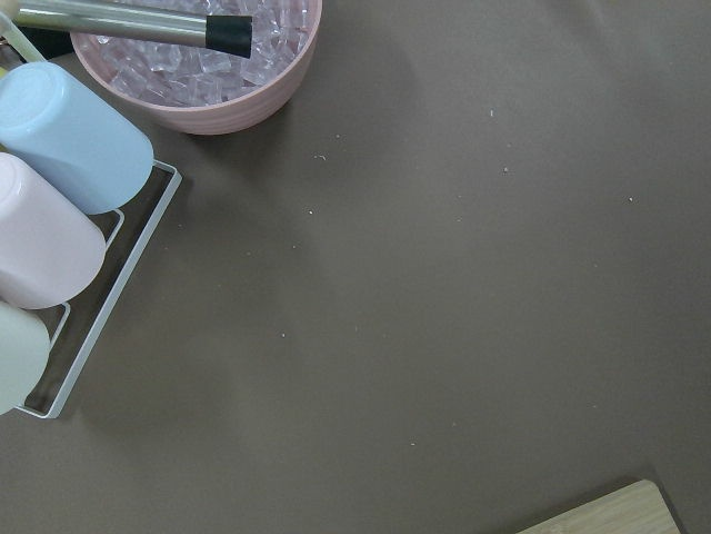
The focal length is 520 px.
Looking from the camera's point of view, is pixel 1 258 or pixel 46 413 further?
pixel 46 413

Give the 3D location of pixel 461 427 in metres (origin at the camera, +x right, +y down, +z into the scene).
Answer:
(0.082, 0.122, 0.401)

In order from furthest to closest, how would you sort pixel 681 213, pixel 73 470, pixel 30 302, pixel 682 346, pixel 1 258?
pixel 681 213, pixel 682 346, pixel 73 470, pixel 30 302, pixel 1 258

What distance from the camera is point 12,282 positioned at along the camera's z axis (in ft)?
1.028

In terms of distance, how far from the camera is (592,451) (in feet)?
1.302

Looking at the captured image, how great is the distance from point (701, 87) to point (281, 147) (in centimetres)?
40.9

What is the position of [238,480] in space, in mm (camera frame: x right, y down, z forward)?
(-89, 158, 389)

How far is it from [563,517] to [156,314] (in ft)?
1.148

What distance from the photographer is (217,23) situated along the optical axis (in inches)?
14.90

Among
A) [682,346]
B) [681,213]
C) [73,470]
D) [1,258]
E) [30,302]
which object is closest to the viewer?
[1,258]

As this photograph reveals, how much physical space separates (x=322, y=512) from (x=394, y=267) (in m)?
0.199

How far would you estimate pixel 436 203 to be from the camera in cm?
45.8

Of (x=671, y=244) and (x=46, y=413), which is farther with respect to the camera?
(x=671, y=244)

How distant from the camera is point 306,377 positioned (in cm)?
41.2

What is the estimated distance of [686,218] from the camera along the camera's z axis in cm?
45.6

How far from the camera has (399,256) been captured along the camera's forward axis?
0.443m

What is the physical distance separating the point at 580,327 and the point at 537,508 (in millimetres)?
146

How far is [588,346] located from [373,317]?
17.6 centimetres

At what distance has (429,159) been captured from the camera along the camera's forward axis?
0.471 m

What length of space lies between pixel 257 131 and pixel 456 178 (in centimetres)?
18.7

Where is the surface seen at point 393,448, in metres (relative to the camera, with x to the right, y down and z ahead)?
(0.029, 0.137, 0.396)

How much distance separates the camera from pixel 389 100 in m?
0.489

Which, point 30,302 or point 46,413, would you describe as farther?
point 46,413
